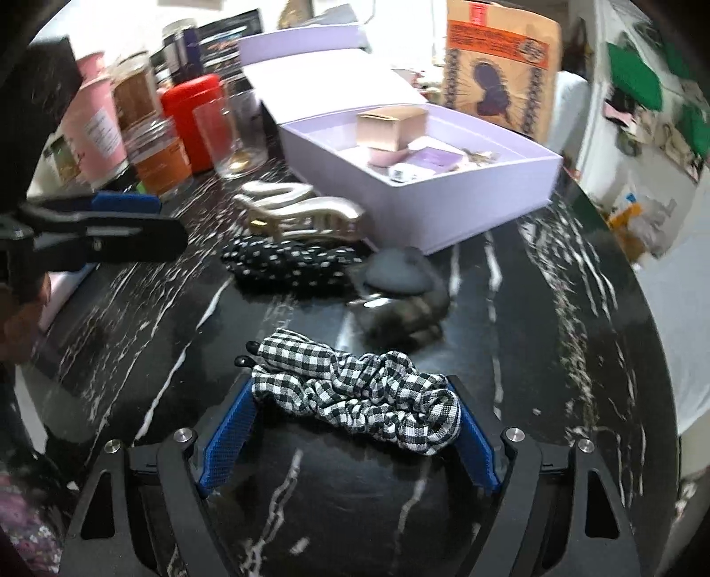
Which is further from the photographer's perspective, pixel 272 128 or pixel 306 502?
pixel 272 128

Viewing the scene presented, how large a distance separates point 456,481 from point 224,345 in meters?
0.142

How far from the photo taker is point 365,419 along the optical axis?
0.092 metres

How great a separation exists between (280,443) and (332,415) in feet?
0.125

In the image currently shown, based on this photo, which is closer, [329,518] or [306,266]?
[329,518]

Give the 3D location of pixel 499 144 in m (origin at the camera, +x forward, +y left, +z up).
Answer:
(0.248, -0.177, 0.187)

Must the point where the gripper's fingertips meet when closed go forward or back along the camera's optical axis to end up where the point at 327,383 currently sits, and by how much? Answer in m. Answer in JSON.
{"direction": "back", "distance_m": 0.026}

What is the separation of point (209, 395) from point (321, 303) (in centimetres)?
8.4

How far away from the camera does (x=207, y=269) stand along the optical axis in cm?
19.4

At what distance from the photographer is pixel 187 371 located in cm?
13.8

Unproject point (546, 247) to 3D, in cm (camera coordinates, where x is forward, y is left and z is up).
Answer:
(18.2, -16.5, 4.6)

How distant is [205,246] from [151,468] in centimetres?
20.2

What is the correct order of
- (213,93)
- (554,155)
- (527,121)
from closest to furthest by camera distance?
(554,155)
(527,121)
(213,93)

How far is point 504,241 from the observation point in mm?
188

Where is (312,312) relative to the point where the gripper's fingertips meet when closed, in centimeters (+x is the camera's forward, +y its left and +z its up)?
(2.9, 2.3, 3.1)

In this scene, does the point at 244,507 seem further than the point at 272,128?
No

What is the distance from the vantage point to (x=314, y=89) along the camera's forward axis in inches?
11.16

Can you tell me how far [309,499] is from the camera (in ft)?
0.312

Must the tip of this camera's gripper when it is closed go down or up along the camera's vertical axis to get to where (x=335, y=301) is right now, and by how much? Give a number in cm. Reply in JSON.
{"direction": "up", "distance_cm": 3.7}

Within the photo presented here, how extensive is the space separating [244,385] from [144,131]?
358mm

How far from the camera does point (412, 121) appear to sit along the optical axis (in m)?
0.236

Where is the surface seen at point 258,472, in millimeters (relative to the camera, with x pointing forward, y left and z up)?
(103, 42, -78)

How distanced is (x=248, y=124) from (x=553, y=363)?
365 millimetres

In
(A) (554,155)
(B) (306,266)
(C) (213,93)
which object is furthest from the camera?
(C) (213,93)

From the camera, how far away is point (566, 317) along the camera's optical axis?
139 millimetres

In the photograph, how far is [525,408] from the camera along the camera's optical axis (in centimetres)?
11.0

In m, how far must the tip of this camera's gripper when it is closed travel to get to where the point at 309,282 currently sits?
0.063
